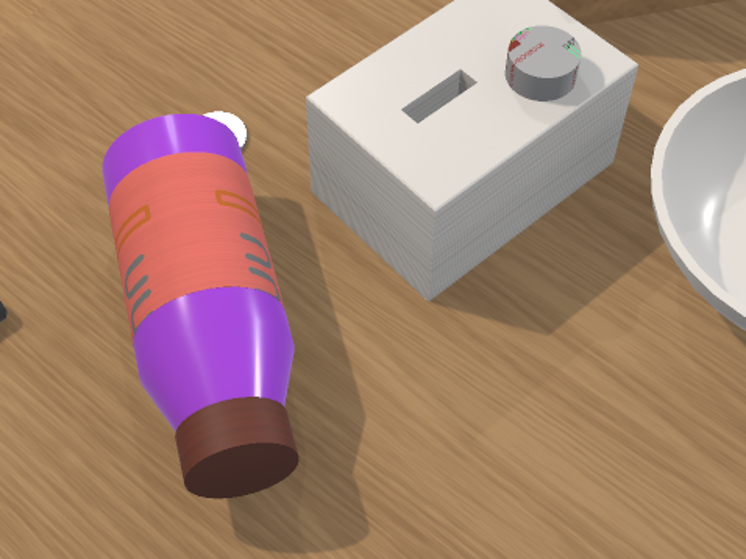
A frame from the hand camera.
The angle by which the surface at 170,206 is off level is 9 degrees.
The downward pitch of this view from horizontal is 57 degrees.
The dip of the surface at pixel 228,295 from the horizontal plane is 18 degrees.
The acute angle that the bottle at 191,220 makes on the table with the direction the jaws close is 77 degrees.
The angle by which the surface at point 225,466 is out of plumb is 0 degrees.
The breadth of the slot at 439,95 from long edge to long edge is 0.7 centimeters.
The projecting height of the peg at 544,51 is 1.0 centimeters.
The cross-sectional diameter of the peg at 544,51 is 2.0 centimeters.
